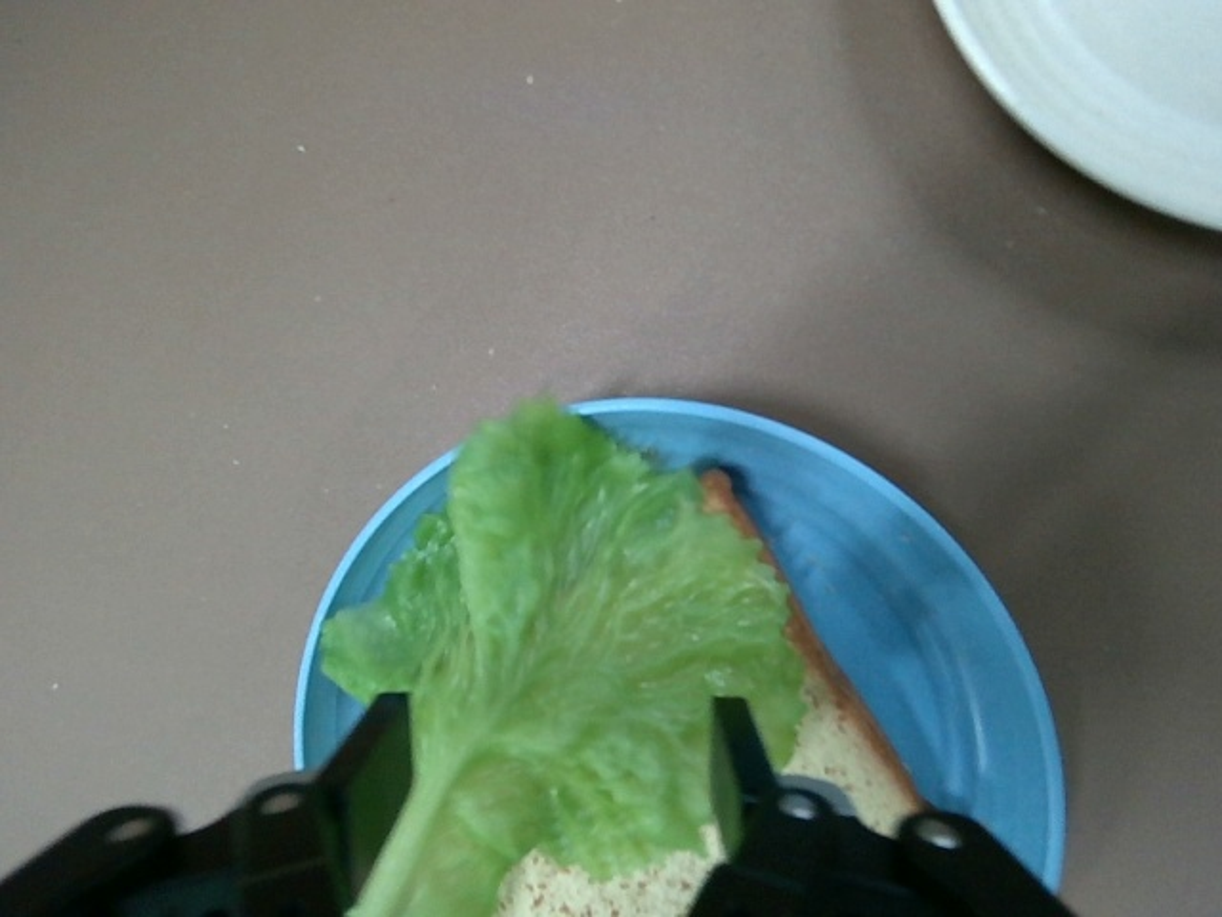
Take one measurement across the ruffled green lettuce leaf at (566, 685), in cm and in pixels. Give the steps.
Actual span ≈ 11.9 cm
Opposite edges: (538, 402), (585, 868)
Span in pixels = √((585 − 538)² + (868 − 402)²) = 468 px
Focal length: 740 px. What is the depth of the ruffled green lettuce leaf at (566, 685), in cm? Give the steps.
Depth = focal length × actual span ÷ span in pixels = 740 × 11.9 ÷ 468 = 18.8 cm
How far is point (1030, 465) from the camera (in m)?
0.19
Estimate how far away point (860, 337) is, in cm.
19.6
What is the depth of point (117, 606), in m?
0.26
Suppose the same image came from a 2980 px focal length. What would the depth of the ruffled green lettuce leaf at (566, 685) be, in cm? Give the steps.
Depth = focal length × actual span ÷ span in pixels = 2980 × 11.9 ÷ 468 = 75.8 cm
